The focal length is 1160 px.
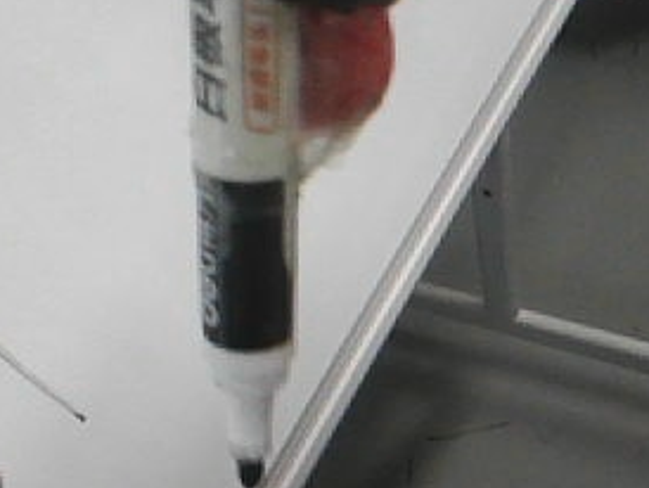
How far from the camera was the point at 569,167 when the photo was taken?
1608 millimetres

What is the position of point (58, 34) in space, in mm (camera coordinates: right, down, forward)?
(-97, -76, 431)

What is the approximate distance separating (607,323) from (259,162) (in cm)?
131.6

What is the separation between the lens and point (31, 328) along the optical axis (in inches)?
16.27

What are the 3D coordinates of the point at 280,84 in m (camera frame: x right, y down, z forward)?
(-0.005, -0.020, 0.146)

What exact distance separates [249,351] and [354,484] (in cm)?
117.3

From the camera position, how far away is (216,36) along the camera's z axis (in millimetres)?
141

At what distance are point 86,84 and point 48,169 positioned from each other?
1.43 inches

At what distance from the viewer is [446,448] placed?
131.9cm

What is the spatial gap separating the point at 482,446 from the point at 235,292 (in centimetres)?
118.9

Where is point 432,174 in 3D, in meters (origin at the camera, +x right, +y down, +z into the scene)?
(0.051, -0.033, 0.552)

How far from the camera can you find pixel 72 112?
43.1 cm

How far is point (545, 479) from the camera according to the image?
1.268 metres

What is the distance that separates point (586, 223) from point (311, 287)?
3.590 feet

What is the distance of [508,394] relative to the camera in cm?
135.3

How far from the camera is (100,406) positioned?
0.427 metres

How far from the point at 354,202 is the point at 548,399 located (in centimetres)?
88.6

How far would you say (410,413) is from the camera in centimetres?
136.0
